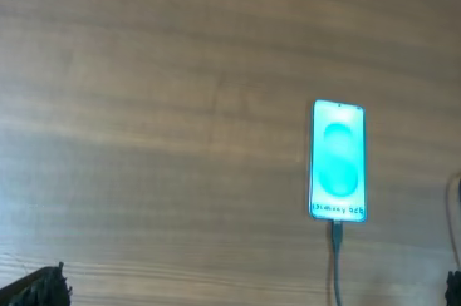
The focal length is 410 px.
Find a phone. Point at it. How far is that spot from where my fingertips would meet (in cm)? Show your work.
Where the fingertips would meet: at (262, 291), depth ≈ 9.5 cm
Phone: at (338, 119), depth ≈ 50.9 cm
Ahead = object depth - fingertip depth = 50.9 - 9.5 = 41.4 cm
Right of the fingertips ≈ 9.1 cm
Down from the fingertips ≈ -6.8 cm
Straight-line distance = √(ahead² + right² + down²) = √(41.4² + 9.1² + (-6.8)²) = 42.9 cm
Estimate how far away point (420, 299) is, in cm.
47.5
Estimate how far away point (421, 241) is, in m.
0.498
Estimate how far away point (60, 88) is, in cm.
43.6
